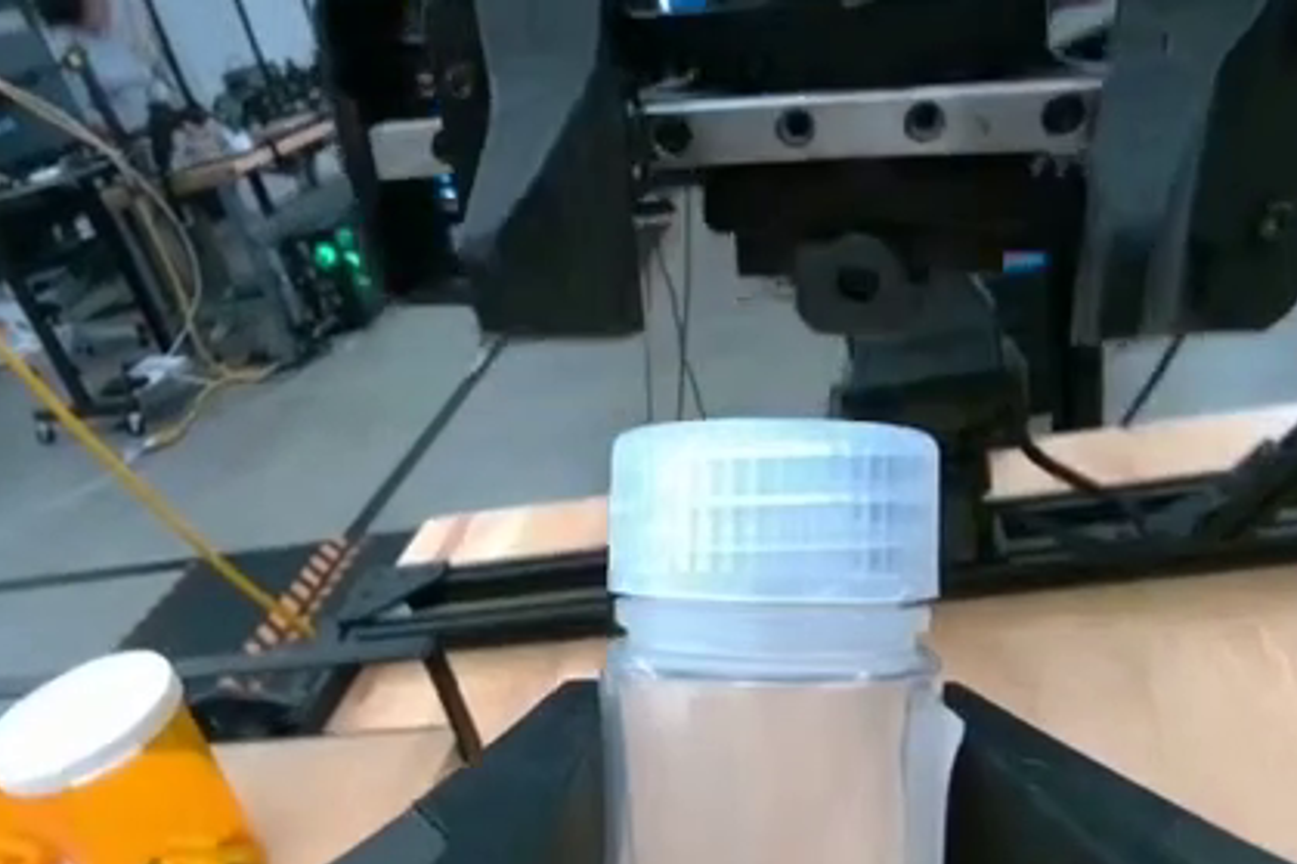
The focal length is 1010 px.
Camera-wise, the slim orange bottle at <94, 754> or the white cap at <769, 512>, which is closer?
The white cap

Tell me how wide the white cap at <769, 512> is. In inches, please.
0.6 inches

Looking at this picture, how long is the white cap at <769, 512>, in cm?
3.2 centimeters

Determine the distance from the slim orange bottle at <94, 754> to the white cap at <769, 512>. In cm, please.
20.0 centimeters

